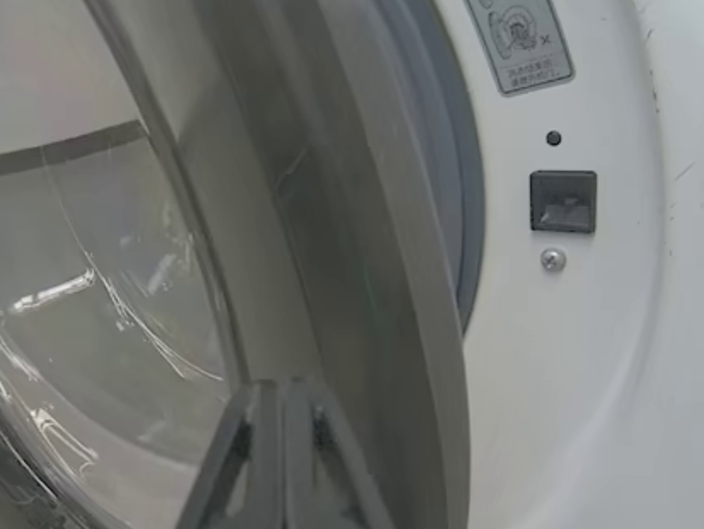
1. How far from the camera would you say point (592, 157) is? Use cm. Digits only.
27.4
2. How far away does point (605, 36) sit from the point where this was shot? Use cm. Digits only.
25.5
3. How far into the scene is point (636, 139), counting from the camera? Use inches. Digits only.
10.3
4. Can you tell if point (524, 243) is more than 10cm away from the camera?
Yes
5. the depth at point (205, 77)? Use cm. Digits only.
14.0
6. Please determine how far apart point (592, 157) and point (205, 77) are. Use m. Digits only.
0.168
